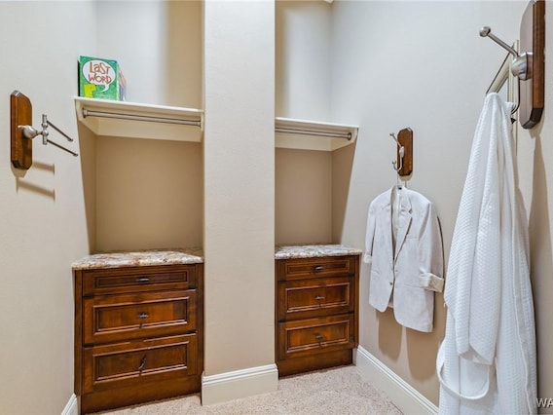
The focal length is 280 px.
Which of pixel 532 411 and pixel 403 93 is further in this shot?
pixel 403 93

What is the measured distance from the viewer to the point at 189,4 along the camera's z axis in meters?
2.32

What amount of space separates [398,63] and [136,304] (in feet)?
7.39

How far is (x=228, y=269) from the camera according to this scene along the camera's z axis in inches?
70.4

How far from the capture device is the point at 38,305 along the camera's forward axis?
1.19m

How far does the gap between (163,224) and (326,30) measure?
236 cm

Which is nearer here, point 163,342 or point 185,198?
point 163,342

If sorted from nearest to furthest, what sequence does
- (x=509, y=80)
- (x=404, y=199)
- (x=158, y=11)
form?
(x=509, y=80) → (x=404, y=199) → (x=158, y=11)

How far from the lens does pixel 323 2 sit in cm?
265

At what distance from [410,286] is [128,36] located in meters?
2.69

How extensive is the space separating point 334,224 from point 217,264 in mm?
1260

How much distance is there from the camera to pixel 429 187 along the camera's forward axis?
1520mm

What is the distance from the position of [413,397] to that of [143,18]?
326cm

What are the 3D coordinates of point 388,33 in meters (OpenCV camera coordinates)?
(0.77, -1.18, 1.86)

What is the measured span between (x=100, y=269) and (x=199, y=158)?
1.11m

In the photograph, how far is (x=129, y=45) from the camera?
2.17m

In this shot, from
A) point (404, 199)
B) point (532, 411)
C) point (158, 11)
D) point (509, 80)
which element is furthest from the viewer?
point (158, 11)

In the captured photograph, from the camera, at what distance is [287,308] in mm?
1984

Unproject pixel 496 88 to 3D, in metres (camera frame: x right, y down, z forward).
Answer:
(0.84, -0.45, 1.04)

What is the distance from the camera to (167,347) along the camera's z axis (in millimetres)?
1759

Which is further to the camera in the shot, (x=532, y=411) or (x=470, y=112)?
(x=470, y=112)

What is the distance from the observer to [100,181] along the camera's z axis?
6.91 ft

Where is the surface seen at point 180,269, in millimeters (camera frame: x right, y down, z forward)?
(-613, 397, 1775)
